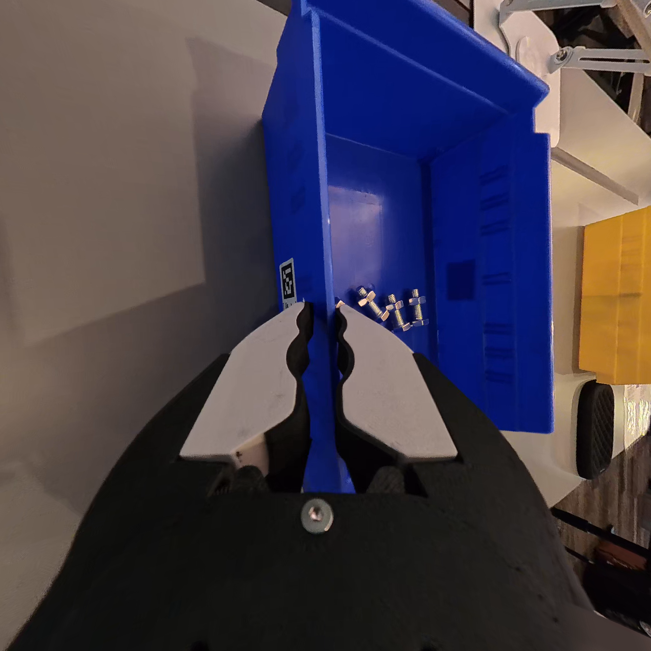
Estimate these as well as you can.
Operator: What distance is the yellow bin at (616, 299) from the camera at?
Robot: Maybe 458 mm.
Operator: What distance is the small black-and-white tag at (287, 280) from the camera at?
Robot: Maybe 176 mm.
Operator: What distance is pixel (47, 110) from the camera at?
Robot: Maybe 148 mm.
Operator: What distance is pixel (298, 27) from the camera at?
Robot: Maybe 128 mm.
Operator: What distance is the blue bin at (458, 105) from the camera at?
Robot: Maybe 212 mm.
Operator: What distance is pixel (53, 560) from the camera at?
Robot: Maybe 154 mm.
